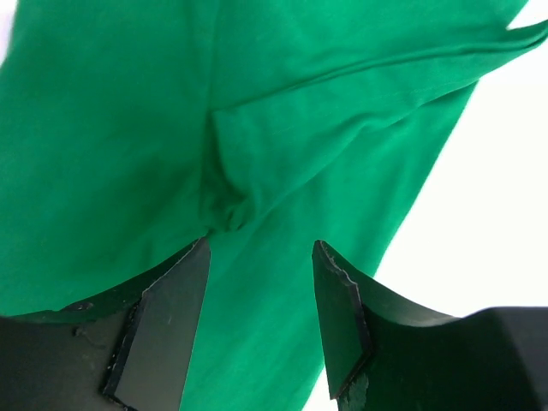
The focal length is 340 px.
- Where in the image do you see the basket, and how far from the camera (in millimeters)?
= No basket in this image
